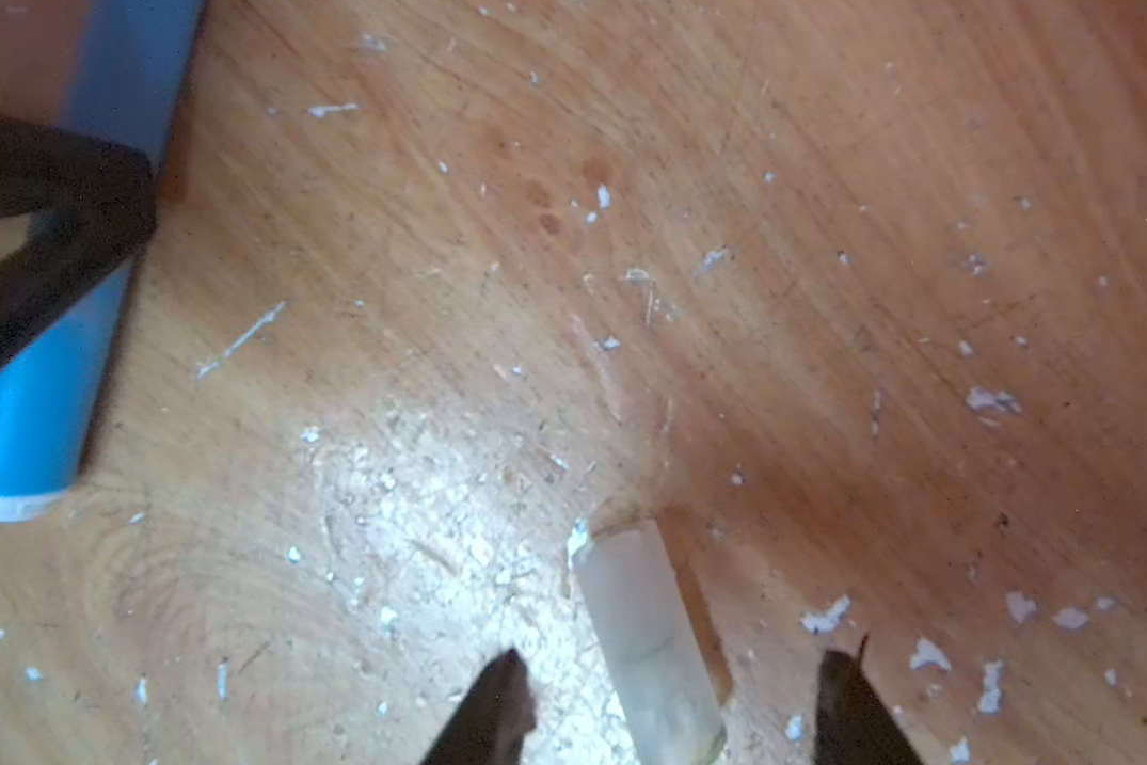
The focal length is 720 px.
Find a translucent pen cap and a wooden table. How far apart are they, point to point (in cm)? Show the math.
Translucent pen cap: pixel (652, 657), depth: about 12.5 cm
Wooden table: pixel (1109, 108), depth: about 11.8 cm
Difference across the image: about 11.6 cm
Depth difference = 12.5 - 11.8 = 0.7 cm
Total distance = sqrt(difference across the image^2 + depth difference^2) = sqrt(11.6^2 + 0.7^2) = 11.6 cm
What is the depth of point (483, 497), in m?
0.130
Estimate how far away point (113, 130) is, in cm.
12.4
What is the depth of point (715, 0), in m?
0.124
